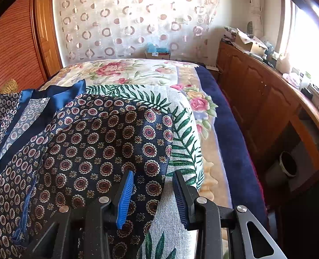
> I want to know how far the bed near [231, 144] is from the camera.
47.7 centimeters
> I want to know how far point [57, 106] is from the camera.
16.5 centimeters
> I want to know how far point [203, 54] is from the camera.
155.4 centimeters
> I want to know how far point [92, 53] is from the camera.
155.4 centimeters
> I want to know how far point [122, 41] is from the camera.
148.1 centimeters
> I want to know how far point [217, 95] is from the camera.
73.9 centimeters
